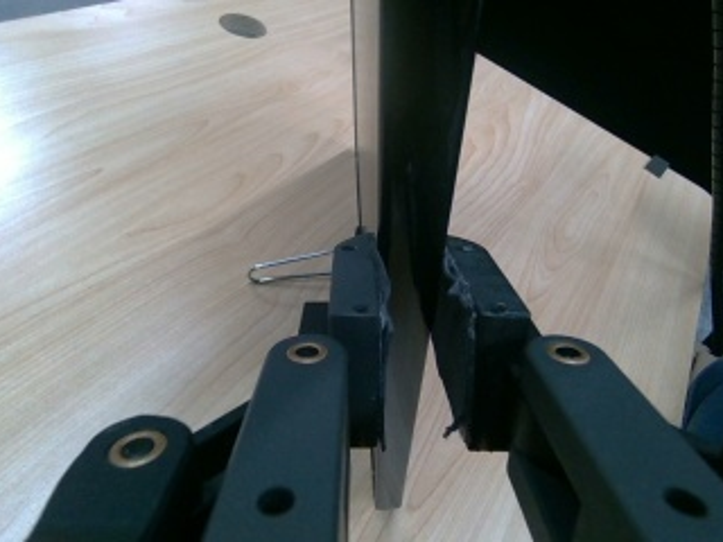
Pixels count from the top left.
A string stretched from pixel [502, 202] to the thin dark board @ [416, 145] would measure 0.384 meters.
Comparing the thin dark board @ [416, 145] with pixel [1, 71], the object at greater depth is pixel [1, 71].
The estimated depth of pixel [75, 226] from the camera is 0.294 meters.
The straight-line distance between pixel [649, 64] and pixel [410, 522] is 0.859 meters.
